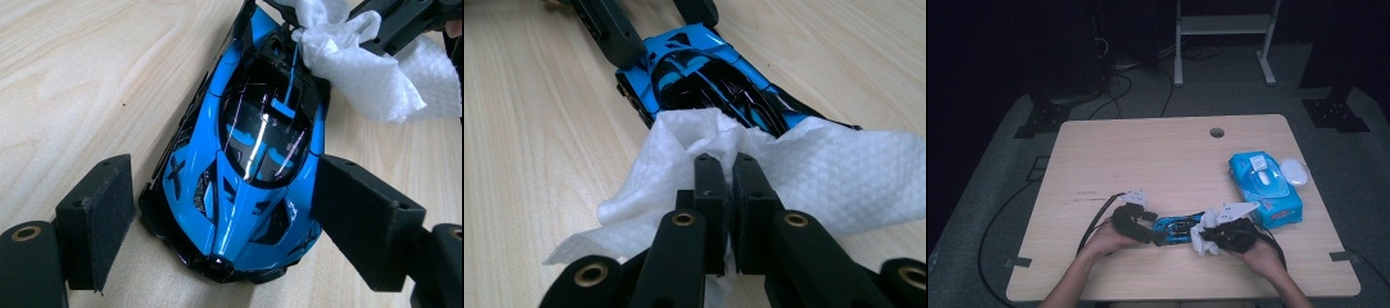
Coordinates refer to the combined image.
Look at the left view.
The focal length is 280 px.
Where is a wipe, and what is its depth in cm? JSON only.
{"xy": [362, 71], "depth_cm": 12.8}
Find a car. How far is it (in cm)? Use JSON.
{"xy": [248, 173], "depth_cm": 10.6}
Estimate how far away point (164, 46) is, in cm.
16.5
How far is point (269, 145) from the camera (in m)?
0.11
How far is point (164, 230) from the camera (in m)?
0.10
